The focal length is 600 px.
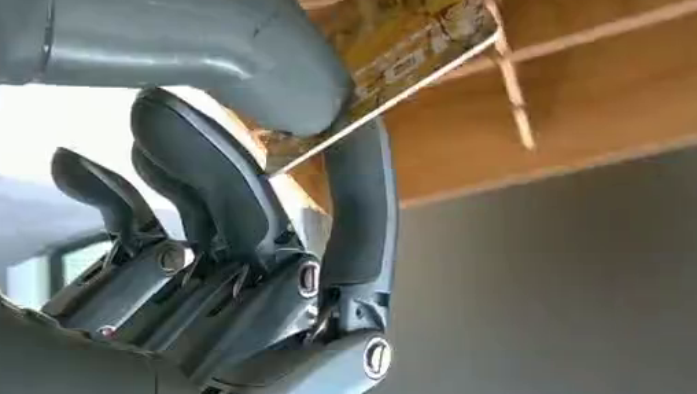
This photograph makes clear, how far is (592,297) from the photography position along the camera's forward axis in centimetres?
29.0

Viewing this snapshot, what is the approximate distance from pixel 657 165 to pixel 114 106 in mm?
353

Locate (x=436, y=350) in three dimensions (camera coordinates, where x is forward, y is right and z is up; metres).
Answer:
(0.317, 0.048, -0.083)

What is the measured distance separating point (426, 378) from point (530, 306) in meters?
0.07

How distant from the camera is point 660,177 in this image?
300mm

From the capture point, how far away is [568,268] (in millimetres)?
301

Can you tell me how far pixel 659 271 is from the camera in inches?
11.09

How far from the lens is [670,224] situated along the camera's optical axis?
11.34 inches

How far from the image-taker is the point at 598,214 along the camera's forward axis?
0.31m

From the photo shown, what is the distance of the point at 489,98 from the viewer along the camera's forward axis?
26.2 centimetres

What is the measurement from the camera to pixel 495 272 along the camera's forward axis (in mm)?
316

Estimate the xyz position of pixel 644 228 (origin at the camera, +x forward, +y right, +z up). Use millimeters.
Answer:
(293, 146, -16)

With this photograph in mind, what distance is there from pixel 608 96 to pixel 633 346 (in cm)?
11.8

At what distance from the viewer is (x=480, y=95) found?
0.866 ft

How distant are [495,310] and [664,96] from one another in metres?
0.13

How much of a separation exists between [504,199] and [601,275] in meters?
0.07

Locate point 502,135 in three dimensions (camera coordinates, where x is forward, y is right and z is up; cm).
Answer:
(25.5, 6.6, 2.6)

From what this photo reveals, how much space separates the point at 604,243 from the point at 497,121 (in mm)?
94
